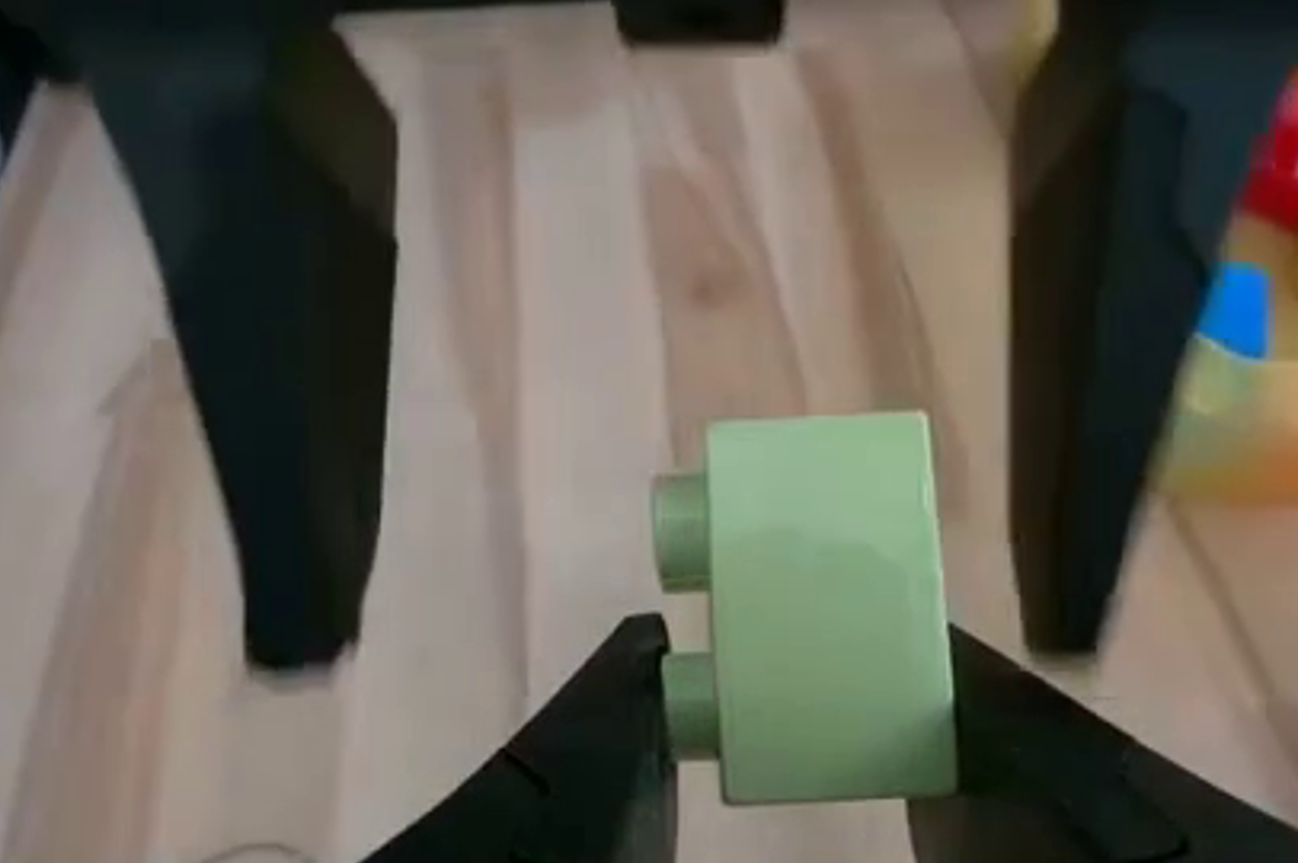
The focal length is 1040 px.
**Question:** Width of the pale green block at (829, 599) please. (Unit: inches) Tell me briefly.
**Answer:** Width-wise, the pale green block at (829, 599) comes in at 0.8 in.

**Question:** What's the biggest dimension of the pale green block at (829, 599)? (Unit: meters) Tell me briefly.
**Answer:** Measured end to end, the pale green block at (829, 599) is approximately 0.032 m.

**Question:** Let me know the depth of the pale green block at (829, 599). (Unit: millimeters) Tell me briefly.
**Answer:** Along the camera's viewing axis, the pale green block at (829, 599) is 89 mm out.

